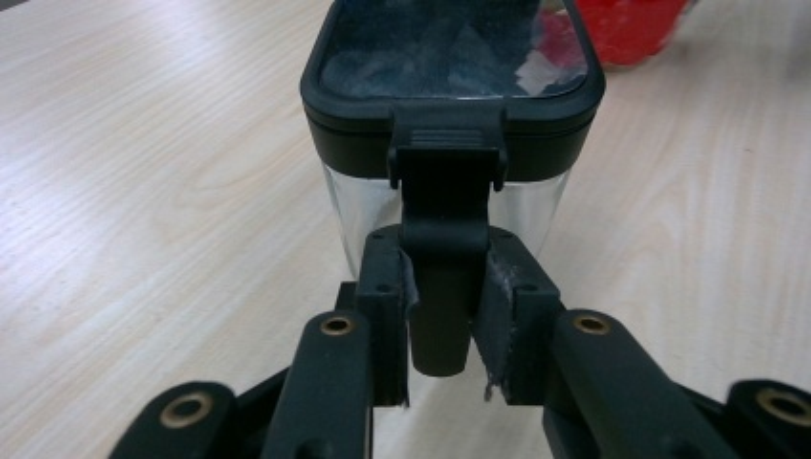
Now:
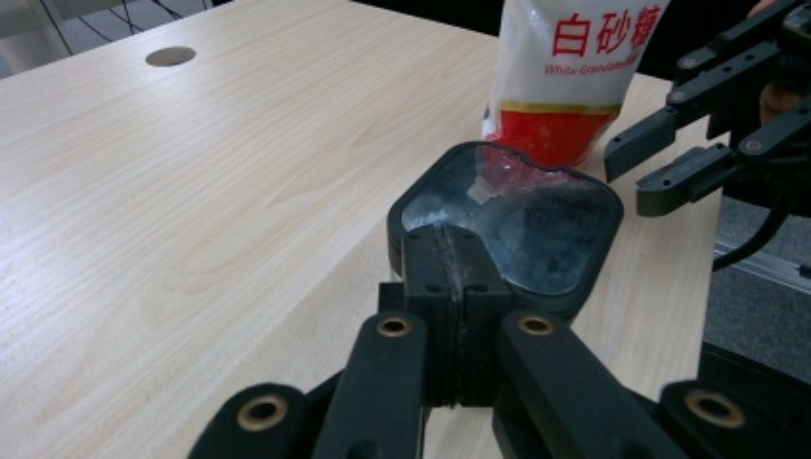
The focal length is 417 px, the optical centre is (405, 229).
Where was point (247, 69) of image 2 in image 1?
out of view
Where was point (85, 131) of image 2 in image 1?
[88, 53]
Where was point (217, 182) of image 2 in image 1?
[231, 95]
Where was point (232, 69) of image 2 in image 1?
out of view
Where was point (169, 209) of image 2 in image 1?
[179, 125]
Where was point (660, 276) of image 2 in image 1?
[776, 172]
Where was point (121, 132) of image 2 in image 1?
[127, 53]
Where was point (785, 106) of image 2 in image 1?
out of view
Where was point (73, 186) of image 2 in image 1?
[77, 107]
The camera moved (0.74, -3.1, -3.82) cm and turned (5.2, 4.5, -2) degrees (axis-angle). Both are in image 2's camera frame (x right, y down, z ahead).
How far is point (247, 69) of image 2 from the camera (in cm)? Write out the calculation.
Same point in image 1: out of view, so can't triangulate
Estimated depth ≈ 41.4 cm
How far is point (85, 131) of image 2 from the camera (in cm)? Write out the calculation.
Same point in image 1: (88, 53)
Lens distortion: small
Without the rotation = (88, 53) rotated by (-5.2, -4.5, 2) degrees = (52, 75)
Disparity in y = 75 − 131 = -56 px
Pixels from centre = 75 − 229 = -154 px
Depth = (focal length × move down − pixels from centre × move ahead) ÷ disparity = (417 × (-3.1) − (-154) × (-3.82)) ÷ (-56) = (-1292.7 − 588.28) ÷ (-56) = -1880.98 ÷ (-56) = 33.6 cm
